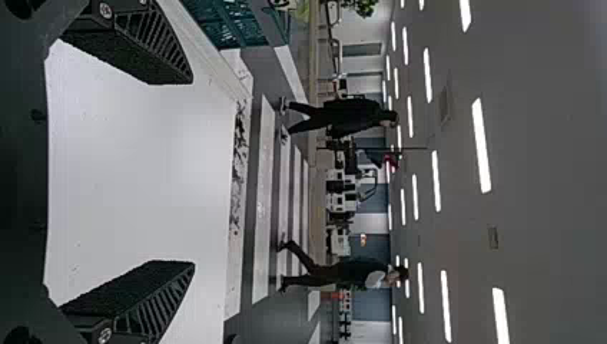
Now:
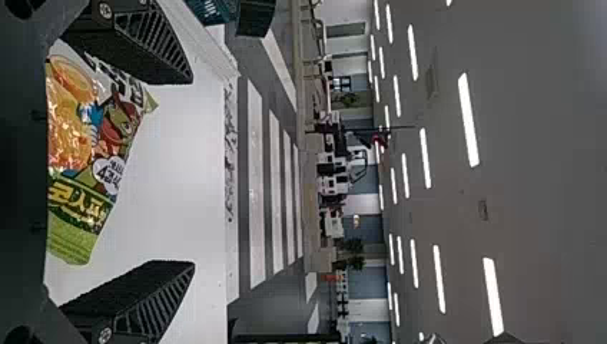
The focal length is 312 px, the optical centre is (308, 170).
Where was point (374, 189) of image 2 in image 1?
[383, 209]
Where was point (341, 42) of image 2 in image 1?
[357, 61]
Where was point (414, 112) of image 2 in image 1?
[426, 134]
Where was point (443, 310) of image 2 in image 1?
[449, 340]
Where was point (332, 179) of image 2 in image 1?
[341, 197]
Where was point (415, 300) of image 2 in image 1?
[421, 327]
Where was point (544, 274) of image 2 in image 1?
[557, 310]
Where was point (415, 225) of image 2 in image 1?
[424, 248]
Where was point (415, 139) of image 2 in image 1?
[427, 161]
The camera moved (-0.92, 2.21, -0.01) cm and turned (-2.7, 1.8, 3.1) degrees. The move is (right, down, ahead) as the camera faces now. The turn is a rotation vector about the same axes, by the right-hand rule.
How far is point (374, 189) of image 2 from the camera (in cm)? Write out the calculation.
In image 1: (383, 209)
Lens distortion: small
With the camera's turn undone = (383, 209) rotated by (2.7, -1.8, -3.1) degrees = (374, 190)
Shift in y = 190 - 189 = 1 px, too small to triangulate
Depth by eye ≈ 1466.2 cm
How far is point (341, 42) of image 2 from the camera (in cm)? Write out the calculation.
In image 1: (357, 61)
Lens distortion: small
With the camera's turn undone = (357, 61) rotated by (2.7, -1.8, -3.1) degrees = (341, 42)
Shift in x = 341 - 341 = 0 px, too small to triangulate
Depth by eye ≈ 1363.3 cm
